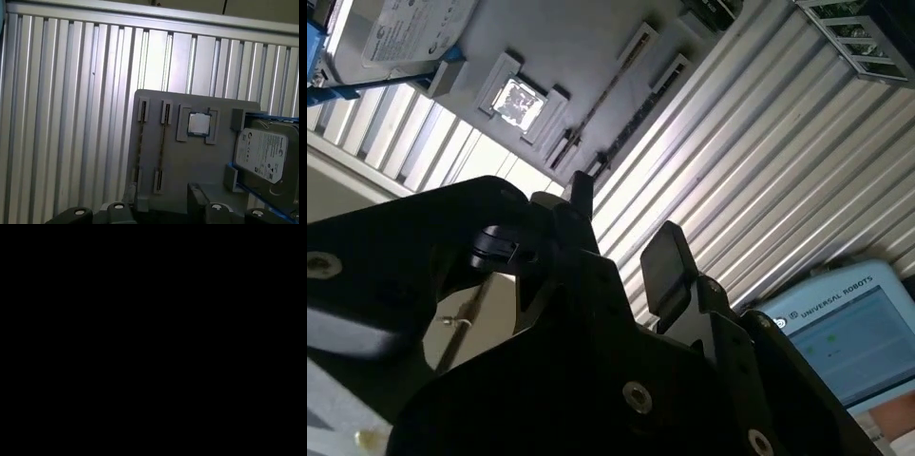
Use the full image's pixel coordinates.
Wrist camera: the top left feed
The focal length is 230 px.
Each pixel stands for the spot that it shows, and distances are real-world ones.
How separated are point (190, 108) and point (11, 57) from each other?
0.294 meters

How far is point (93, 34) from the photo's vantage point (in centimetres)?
36.1

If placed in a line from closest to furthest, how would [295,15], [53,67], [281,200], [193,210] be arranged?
1. [193,210]
2. [281,200]
3. [53,67]
4. [295,15]

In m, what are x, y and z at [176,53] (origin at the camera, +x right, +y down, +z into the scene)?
(0.043, -0.094, 0.367)

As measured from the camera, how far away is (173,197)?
366 mm

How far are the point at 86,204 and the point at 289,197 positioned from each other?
0.292 metres

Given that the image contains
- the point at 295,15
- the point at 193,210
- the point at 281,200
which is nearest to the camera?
the point at 193,210

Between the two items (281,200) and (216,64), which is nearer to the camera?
(281,200)

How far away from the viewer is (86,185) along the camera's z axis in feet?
1.206

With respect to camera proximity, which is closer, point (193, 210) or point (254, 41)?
point (193, 210)

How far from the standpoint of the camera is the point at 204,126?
13.93 inches

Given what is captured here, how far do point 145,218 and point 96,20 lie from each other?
0.307 m

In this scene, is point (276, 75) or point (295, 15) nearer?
point (276, 75)

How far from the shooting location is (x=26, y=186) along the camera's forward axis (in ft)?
1.189

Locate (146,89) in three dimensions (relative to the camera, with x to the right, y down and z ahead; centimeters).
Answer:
(-0.5, -3.6, 36.3)

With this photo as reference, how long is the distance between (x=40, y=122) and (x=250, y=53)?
36.0 cm

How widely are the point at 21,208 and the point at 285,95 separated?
0.478 metres

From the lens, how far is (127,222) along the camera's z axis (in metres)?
0.093

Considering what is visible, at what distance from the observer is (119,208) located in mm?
107

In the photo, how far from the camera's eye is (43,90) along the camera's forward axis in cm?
35.9

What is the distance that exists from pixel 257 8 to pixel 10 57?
3.609 ft

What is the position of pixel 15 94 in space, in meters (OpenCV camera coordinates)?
(-0.217, -0.028, 0.363)

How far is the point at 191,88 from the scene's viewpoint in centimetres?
37.0
